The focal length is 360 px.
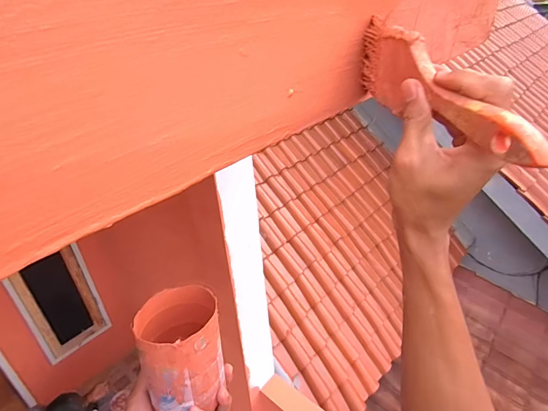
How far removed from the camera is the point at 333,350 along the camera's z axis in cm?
265.5

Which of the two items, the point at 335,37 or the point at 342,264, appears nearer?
the point at 335,37

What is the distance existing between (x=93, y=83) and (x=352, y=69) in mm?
228

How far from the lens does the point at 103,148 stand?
0.585 feet

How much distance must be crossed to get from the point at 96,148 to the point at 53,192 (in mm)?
28

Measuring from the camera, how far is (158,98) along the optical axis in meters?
0.191

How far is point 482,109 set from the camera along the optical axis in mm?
211

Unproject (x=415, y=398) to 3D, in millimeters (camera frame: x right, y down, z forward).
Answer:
(120, 164, 300)

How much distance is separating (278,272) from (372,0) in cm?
242.8

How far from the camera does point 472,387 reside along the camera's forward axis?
0.288 metres

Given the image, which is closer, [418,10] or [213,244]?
[418,10]

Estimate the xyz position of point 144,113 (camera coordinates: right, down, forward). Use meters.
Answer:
(-0.067, -0.048, 0.187)

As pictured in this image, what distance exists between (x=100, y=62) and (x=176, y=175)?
7.5 cm

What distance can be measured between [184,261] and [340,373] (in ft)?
5.437

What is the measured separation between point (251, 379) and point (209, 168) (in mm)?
1787

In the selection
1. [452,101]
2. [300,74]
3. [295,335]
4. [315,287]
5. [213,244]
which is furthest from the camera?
[315,287]

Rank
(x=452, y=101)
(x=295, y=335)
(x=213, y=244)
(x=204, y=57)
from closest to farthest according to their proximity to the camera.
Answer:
(x=204, y=57), (x=452, y=101), (x=213, y=244), (x=295, y=335)

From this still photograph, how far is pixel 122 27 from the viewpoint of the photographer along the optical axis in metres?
0.165

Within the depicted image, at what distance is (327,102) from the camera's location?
1.010 feet

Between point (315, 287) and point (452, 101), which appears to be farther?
point (315, 287)

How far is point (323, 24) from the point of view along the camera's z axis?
270 mm

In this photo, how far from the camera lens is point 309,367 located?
7.934ft

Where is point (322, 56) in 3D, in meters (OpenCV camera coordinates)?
(0.039, -0.119, 0.283)
